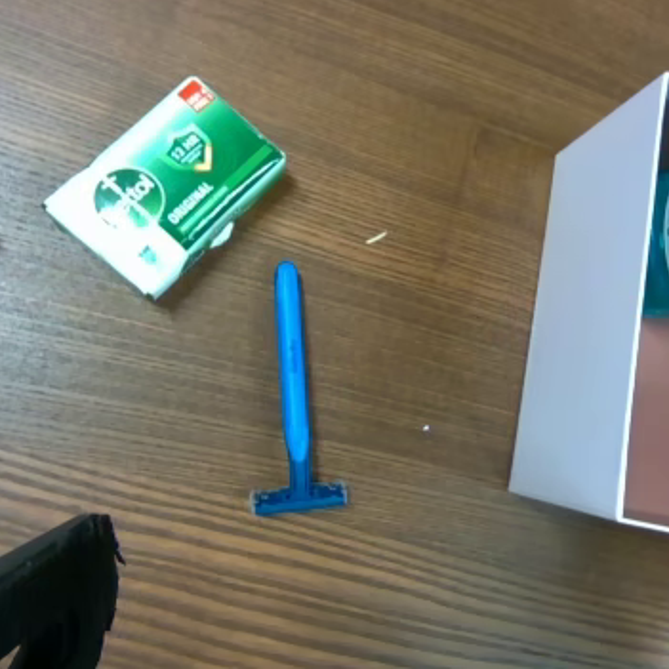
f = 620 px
Input: Would turning the camera right reduce the error in centring the green soap box at (159, 195)?
Output: no
Input: Pushing it away from the image centre, which direction does the green soap box at (159, 195) go: right or left?
Output: left
